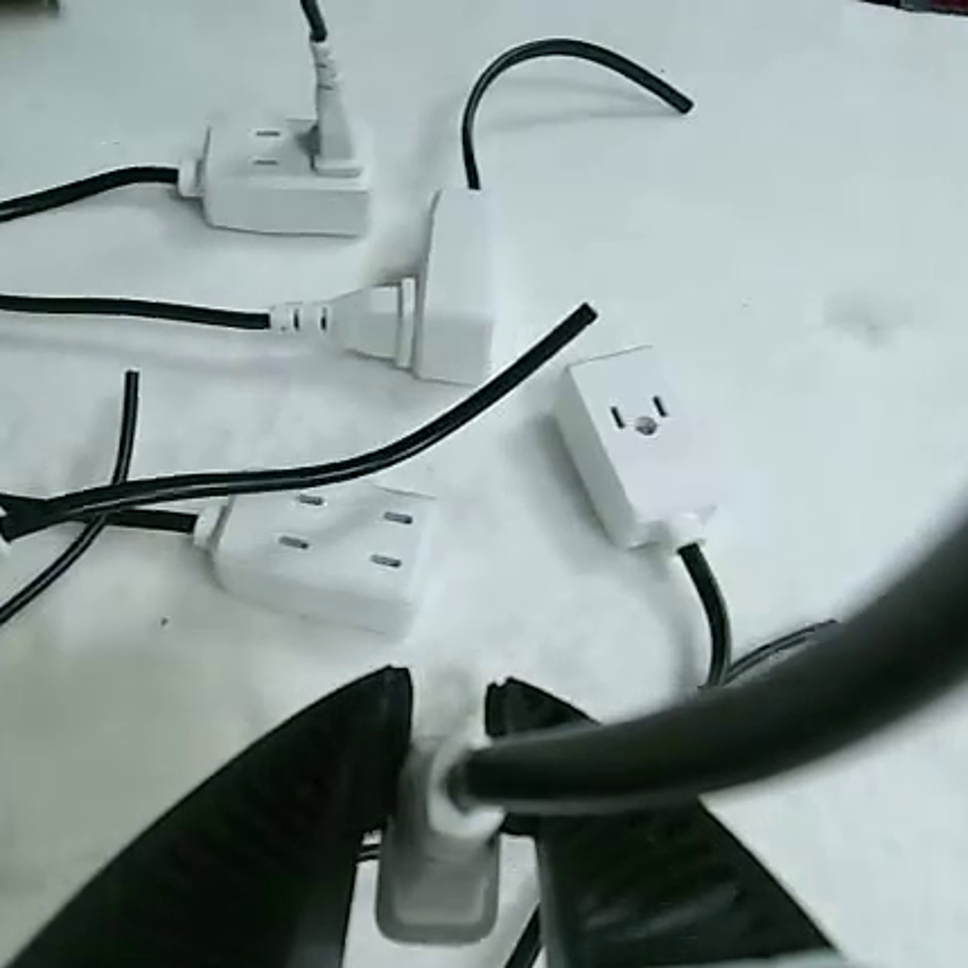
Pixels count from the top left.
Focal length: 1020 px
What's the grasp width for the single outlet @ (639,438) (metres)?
Maybe 0.033 metres.
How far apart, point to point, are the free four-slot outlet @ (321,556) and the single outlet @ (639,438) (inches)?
My estimate is 3.4 inches.
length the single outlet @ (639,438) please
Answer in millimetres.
Best guess, 55 millimetres.
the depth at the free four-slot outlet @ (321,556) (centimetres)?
About 23.3 centimetres.
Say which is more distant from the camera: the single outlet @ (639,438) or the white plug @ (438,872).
the single outlet
